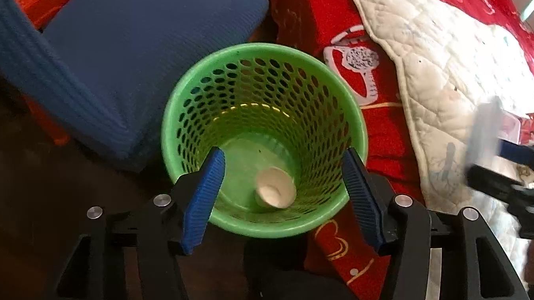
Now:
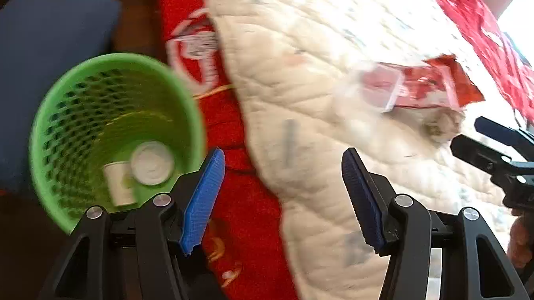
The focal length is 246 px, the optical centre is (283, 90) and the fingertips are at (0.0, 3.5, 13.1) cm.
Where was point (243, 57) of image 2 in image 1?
[416, 83]
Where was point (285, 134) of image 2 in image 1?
[447, 153]
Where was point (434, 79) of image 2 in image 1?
out of view
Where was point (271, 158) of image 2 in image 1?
[435, 171]
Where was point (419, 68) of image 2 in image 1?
[524, 119]
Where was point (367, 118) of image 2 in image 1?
[489, 150]
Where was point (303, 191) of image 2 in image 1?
[450, 200]
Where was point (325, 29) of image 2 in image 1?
[465, 72]
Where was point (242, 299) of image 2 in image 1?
[366, 293]
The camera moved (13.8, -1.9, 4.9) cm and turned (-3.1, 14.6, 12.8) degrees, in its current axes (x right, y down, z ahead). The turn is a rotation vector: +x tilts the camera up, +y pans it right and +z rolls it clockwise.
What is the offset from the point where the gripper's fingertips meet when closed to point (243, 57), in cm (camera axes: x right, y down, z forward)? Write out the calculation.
Match in image 1: (416, 83)
Lens distortion: too large to triangulate
Depth ≈ 28.3 cm
Right of the camera = (x − centre x) × depth / focal length = (243 − 283) × 28.3 / 246 = -4.6 cm
Down from the camera = (y − centre y) × depth / focal length = (57 − 90) × 28.3 / 246 = -3.8 cm
Offset = (right, down, depth) − fingertips = (-4.6, -3.8, 28.3) − (0.0, 3.5, 13.1) = (-4.6, -7.3, 15.2) cm
Between the fingers? no
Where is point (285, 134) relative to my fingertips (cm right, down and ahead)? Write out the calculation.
Match in image 1: (447, 153)
Lens distortion: too large to triangulate
Depth ≈ 23.7 cm
Right of the camera = (x − centre x) × depth / focal length = (285 − 283) × 23.7 / 246 = 0.2 cm
Down from the camera = (y − centre y) × depth / focal length = (134 − 90) × 23.7 / 246 = 4.2 cm
Offset = (right, down, depth) − fingertips = (0.2, 4.2, 23.7) − (0.0, 3.5, 13.1) = (0.2, 0.7, 10.6) cm
Between the fingers? no
